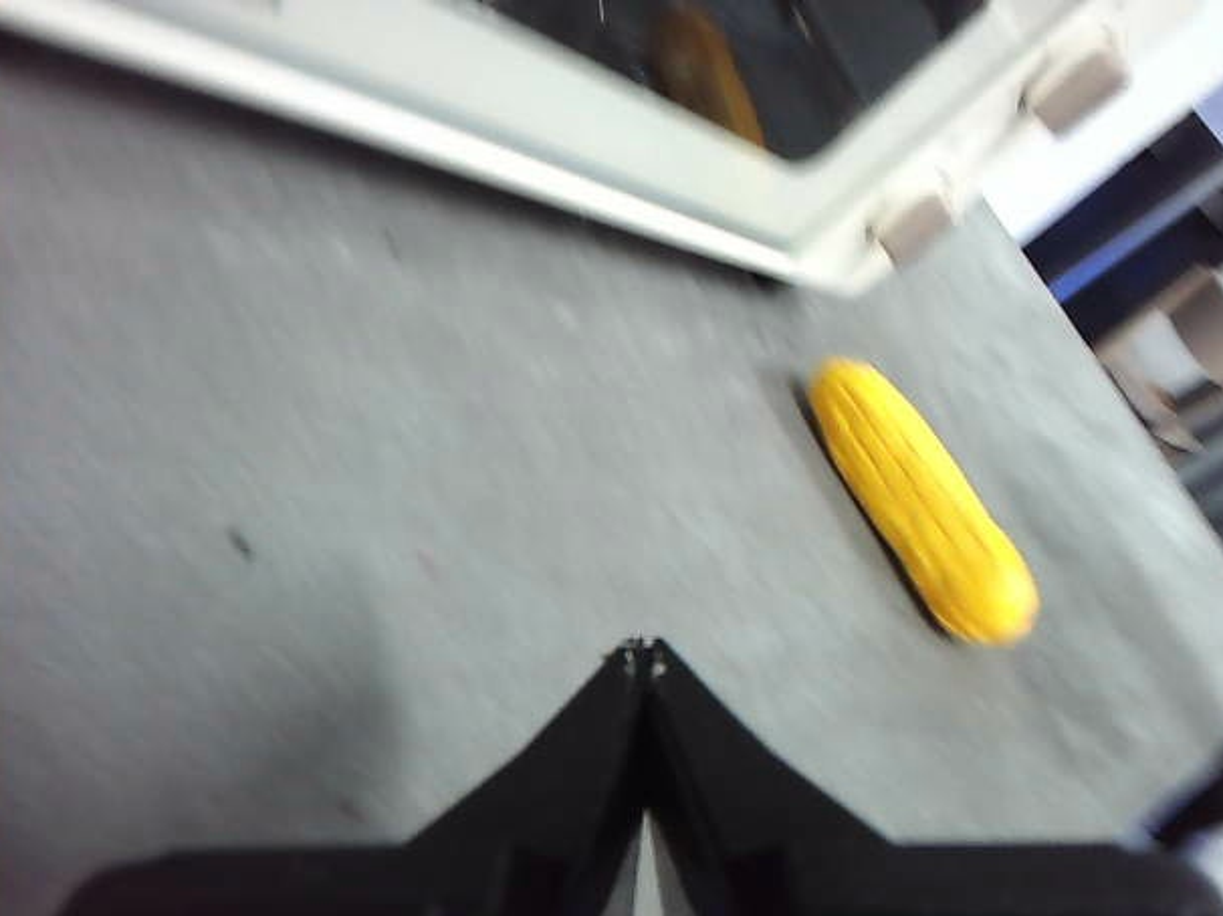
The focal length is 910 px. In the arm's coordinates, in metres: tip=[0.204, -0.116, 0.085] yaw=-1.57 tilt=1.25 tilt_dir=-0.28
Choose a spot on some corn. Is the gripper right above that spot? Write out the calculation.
Corn: pixel (975, 584)
Spot straight below the gripper: (367, 893)
Error right in the image: about 0.207 m
Error up in the image: about 0.159 m
Image right, in the arm's axes = (cos(yaw), sin(yaw)) = (cos(-1.57), sin(-1.57)) = (0.001, -1.000)
Image up, in the arm's axes = (-sin(yaw), cos(yaw)) = (1.000, 0.001)
Move = error right * image right + error up * image up = 0.207 * (0.001, -1.000) + 0.159 * (1.000, 0.001) = (0.159, -0.207) m
Target = tip + move = (0.204, -0.116) + (0.159, -0.207) = (0.363, -0.323) m
Length of the move = sqrt(0.159^2 + (-0.207)^2) = 0.261 m
Lined up (within 0.02 m)? 0.261 >= 0.02, so no
